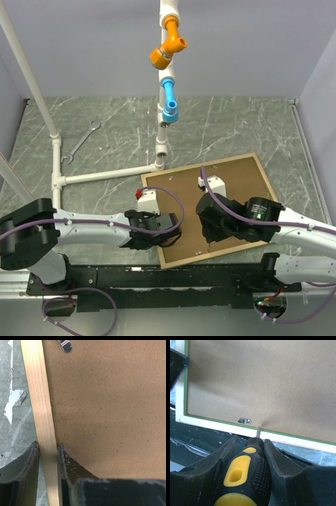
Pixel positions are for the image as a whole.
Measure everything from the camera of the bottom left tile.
the spot at pixel (162, 424) distance from lens (centimeters): 17.9
deeper object, the spot at pixel (152, 401) vs the spot at pixel (28, 356): spot at pixel (152, 401)
camera depth of the spot at pixel (62, 427) (centimeters): 14.8
estimated depth of the spot at pixel (91, 448) (centimeters): 16.3
